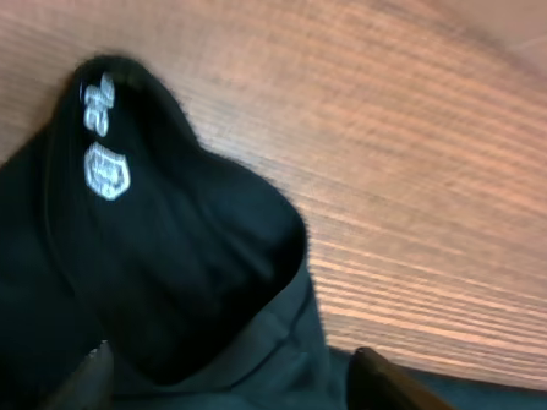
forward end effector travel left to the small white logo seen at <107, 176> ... 6.7 cm
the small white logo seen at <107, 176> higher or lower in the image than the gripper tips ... higher
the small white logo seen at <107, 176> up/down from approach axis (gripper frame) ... 2.3 cm up
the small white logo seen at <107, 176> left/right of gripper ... left
